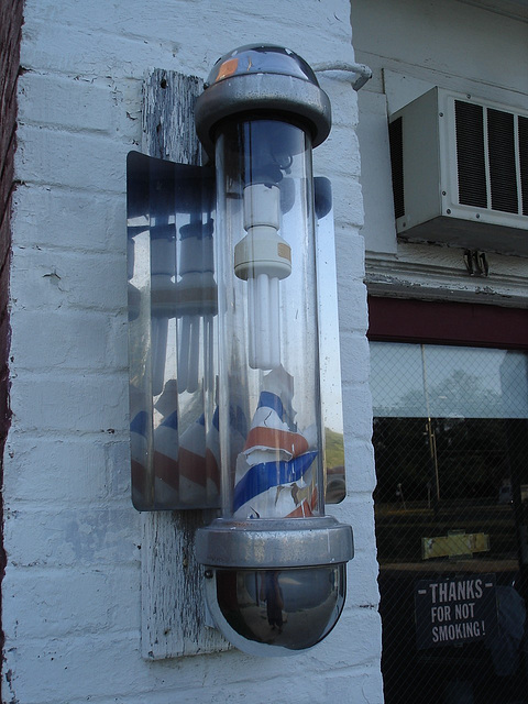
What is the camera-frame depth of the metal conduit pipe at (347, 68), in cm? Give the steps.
Edges: (314, 64), (364, 86)
Actual span across the view ≈ 10.7 cm
Apparent span = sqrt((364 - 314)^2 + (86 - 64)^2) = 55 px
Focal length ≈ 670 px
Depth = focal length * actual span / apparent span = 670 * 10.7 / 55 = 130.3 cm
